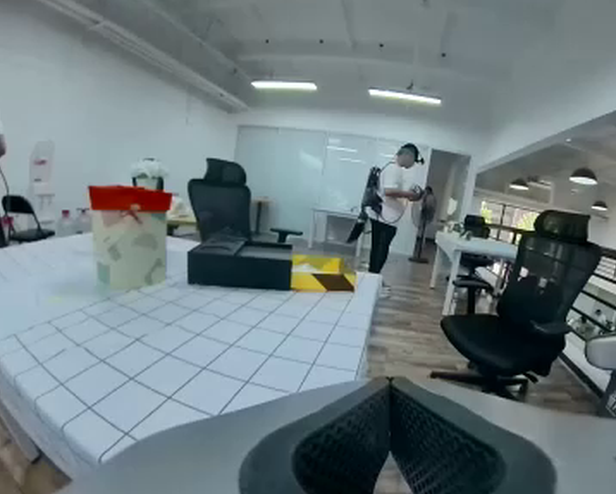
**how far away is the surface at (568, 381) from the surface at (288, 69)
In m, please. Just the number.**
6.42

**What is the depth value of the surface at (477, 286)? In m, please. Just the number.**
1.25

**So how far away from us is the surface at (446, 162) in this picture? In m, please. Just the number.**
4.72

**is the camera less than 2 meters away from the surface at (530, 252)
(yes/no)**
yes

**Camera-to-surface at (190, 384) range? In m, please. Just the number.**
0.32

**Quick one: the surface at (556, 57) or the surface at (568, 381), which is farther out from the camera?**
surface at (556, 57)

